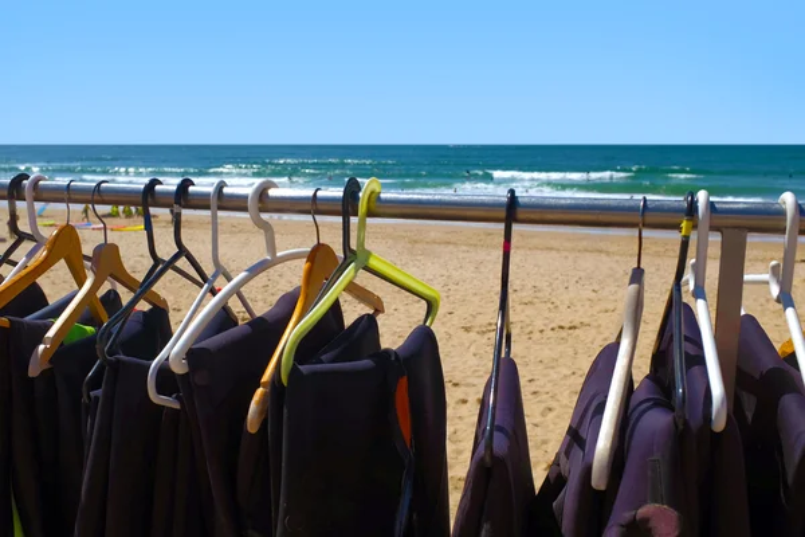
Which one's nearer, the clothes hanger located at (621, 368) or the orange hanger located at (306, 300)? The clothes hanger is closest.
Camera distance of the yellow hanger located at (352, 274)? Approximately 119.0cm.
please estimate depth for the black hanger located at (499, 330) Its depth is about 114.3cm.
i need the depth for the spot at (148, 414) The depth is 120.0cm.
